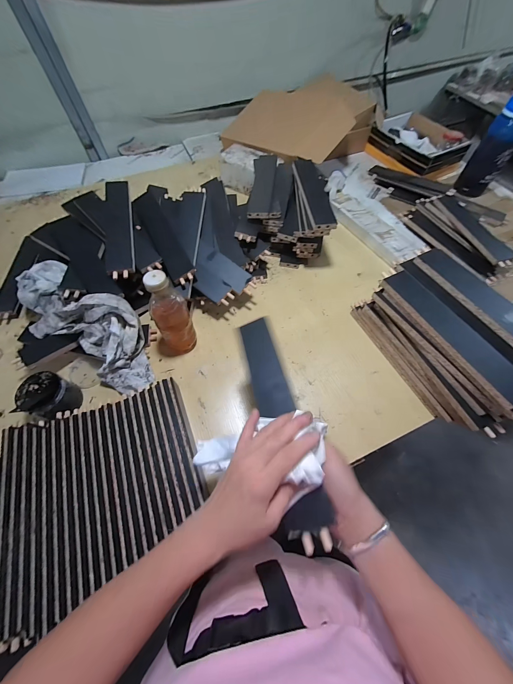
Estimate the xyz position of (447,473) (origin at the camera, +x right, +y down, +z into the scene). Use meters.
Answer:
(0.947, 0.652, 1.274)

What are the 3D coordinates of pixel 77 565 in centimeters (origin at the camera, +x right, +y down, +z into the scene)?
(-25.5, 31.8, 36.6)

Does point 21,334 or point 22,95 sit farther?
point 22,95

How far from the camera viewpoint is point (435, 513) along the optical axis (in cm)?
121.8

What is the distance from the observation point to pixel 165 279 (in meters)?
0.45

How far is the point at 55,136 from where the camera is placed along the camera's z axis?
119.7cm

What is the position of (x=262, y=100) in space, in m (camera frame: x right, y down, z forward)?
(0.024, -0.908, 0.962)

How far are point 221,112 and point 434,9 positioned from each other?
1025 millimetres

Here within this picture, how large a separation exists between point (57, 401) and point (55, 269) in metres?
0.35

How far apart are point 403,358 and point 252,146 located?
841mm

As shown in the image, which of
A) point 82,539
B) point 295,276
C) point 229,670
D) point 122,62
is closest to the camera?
point 229,670

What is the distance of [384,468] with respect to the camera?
127.5 cm

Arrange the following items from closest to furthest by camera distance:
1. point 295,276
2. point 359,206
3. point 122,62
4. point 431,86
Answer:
point 295,276 < point 359,206 < point 122,62 < point 431,86

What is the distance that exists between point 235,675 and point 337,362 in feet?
1.60

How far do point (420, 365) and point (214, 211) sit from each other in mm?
610

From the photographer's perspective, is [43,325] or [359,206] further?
[359,206]

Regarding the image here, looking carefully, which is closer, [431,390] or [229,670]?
[229,670]

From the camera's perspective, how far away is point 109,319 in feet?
1.72

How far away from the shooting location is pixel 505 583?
3.604 ft

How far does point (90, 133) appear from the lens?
99.3 cm

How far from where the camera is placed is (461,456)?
131.2 cm

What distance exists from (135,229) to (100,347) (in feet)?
1.01

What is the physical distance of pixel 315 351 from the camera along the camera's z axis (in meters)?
0.60
